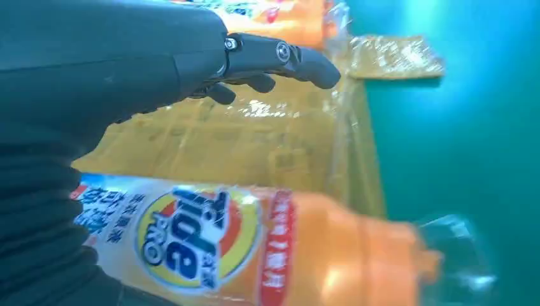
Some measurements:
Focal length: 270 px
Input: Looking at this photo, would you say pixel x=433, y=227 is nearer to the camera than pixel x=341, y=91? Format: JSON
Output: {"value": true}
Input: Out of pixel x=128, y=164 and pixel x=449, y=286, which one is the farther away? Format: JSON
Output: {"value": "pixel x=128, y=164"}
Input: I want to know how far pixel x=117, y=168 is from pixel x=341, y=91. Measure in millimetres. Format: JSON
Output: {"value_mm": 266}
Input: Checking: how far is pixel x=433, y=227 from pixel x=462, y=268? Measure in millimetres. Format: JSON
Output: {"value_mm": 32}
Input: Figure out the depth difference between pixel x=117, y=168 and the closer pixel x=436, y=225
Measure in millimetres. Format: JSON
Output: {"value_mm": 73}
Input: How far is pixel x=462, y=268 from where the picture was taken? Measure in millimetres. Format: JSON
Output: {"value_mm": 182}
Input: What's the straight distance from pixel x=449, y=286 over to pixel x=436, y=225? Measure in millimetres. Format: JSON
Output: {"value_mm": 45}
